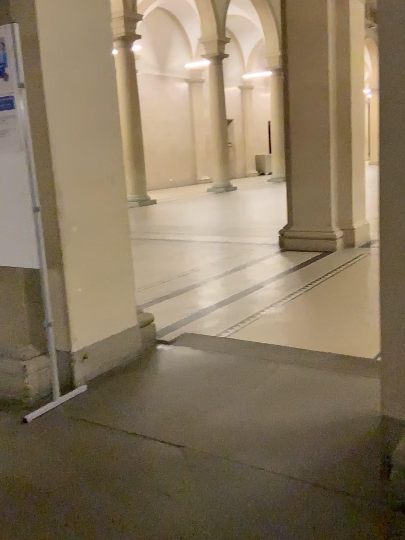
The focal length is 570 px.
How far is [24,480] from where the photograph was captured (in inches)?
93.3

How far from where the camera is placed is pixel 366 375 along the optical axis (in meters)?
3.18

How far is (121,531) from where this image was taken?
2024 millimetres

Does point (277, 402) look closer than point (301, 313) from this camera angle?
Yes

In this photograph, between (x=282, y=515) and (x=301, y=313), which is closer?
(x=282, y=515)

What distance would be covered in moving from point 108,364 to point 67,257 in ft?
2.35

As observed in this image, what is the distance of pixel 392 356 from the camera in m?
2.23

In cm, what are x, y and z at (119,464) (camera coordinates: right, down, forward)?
(-35, 81, 244)

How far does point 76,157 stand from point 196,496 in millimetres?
1876

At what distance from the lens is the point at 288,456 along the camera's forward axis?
2.42m

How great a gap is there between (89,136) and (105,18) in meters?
0.69

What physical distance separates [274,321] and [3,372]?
1.88 m

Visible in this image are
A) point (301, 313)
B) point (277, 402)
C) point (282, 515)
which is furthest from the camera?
point (301, 313)

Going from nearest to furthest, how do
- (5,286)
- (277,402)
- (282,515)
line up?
(282,515), (277,402), (5,286)

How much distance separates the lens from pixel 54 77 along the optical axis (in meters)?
2.99

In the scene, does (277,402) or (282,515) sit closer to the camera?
(282,515)

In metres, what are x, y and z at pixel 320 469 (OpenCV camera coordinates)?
(0.47, 0.79, 2.30)

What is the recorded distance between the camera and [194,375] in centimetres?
334

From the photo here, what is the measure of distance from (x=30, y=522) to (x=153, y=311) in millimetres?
2451

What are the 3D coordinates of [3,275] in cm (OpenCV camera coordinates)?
(-114, 3, 331)

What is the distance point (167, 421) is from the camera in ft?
9.22

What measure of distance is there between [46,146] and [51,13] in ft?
2.35

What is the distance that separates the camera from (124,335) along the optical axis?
356 cm
